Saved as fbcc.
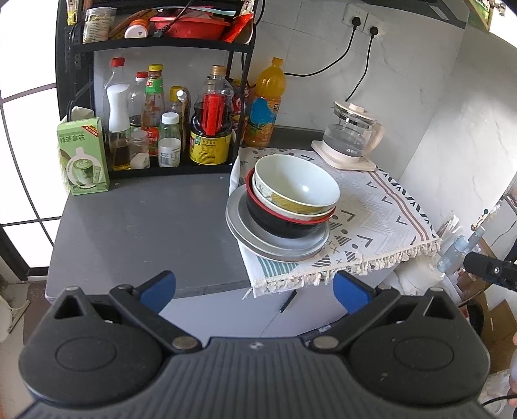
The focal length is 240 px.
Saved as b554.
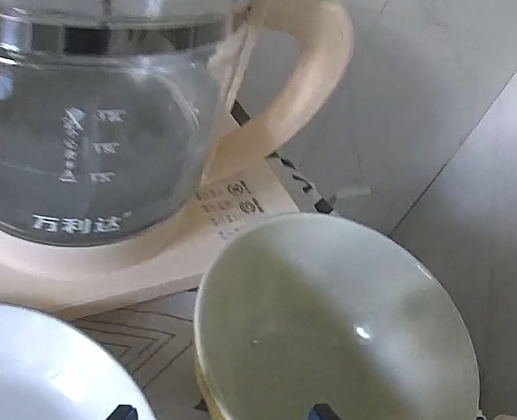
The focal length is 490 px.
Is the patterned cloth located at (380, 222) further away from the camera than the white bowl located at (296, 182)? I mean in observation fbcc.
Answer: Yes.
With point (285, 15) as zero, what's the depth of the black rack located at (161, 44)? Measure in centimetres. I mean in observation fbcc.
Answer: Approx. -16.2 centimetres.
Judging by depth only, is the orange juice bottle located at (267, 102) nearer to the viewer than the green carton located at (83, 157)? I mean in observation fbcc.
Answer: No.
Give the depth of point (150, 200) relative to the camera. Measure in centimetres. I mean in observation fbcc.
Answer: Approx. 49.5 centimetres.
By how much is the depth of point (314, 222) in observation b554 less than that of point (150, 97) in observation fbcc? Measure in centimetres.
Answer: 19.4 centimetres.
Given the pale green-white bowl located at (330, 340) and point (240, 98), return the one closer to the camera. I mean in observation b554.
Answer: The pale green-white bowl located at (330, 340).
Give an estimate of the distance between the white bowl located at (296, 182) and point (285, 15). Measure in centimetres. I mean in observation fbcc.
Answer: Approx. 53.4 centimetres.
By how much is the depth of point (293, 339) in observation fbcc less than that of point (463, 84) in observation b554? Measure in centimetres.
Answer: 67.2 centimetres.
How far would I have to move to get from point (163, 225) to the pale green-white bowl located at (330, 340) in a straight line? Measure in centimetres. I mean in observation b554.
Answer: Approx. 12.4 centimetres.
